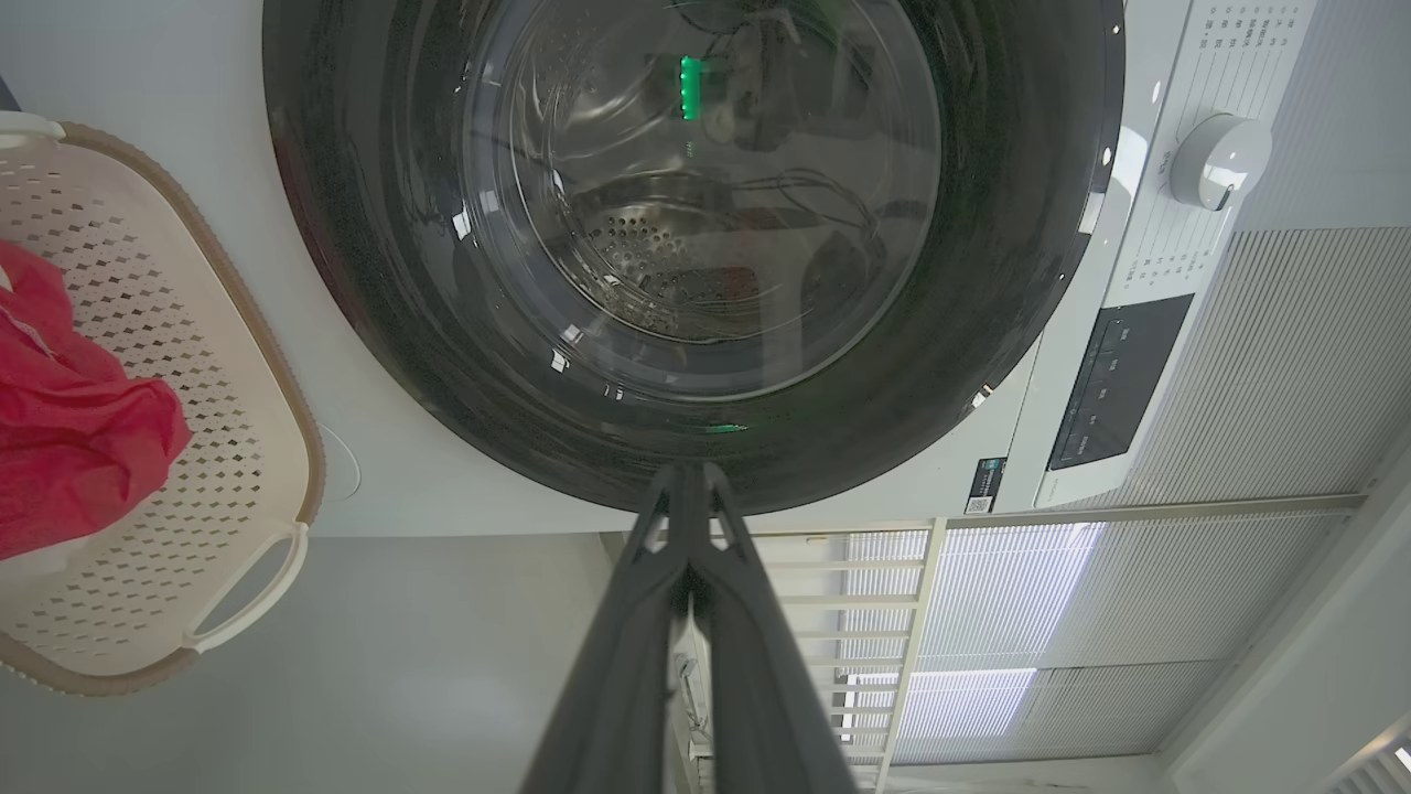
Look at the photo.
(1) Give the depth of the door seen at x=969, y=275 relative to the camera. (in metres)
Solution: Its depth is about 0.347 m.
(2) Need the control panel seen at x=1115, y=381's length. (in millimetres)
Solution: around 148 mm
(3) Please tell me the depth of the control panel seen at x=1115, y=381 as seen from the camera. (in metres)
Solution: 0.426 m or so.
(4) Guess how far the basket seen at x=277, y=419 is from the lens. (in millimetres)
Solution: Estimated at 421 mm.
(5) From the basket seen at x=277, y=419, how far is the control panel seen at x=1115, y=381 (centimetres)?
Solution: Around 68.0 cm.
